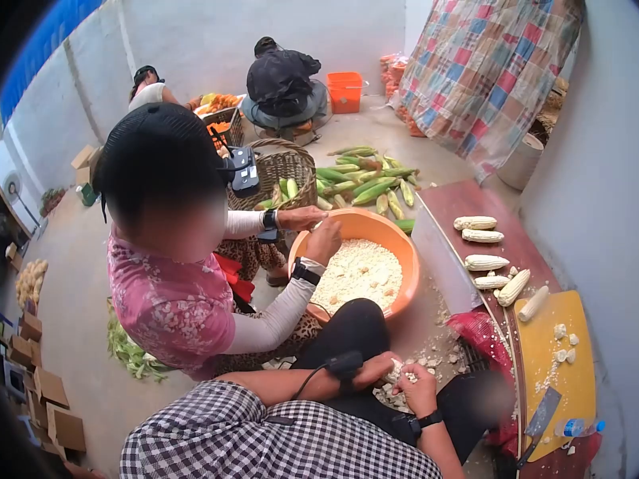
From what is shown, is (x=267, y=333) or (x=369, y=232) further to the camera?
(x=369, y=232)

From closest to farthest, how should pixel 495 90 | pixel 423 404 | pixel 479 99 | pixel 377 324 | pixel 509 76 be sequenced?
pixel 423 404 < pixel 377 324 < pixel 509 76 < pixel 495 90 < pixel 479 99

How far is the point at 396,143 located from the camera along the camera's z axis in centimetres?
173.5

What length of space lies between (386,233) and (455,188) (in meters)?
0.381

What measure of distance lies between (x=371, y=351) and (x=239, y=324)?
0.937 ft

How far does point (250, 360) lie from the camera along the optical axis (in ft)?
1.847

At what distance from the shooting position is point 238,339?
41.3 centimetres

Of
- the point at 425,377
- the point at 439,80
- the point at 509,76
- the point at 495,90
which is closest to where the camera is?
the point at 425,377

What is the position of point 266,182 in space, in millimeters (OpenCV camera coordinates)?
(-311, -329, 1372)

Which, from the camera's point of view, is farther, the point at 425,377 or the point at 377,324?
the point at 377,324

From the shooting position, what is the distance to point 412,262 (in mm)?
897

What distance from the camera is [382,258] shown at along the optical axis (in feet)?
3.451

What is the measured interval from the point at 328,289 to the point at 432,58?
134.0 cm

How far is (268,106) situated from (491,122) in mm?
1429

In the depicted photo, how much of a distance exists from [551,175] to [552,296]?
537mm

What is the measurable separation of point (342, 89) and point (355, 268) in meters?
1.751

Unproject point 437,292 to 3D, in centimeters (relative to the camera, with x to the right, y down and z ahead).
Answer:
(51.7, 23.7, 97.4)

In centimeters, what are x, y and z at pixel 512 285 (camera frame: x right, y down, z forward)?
(63.8, 15.6, 61.7)

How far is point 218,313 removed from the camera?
0.394 meters

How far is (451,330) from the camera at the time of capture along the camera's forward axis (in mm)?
856

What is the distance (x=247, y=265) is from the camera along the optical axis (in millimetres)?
793

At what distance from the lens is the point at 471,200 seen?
0.924 metres

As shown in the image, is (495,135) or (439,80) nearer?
(495,135)
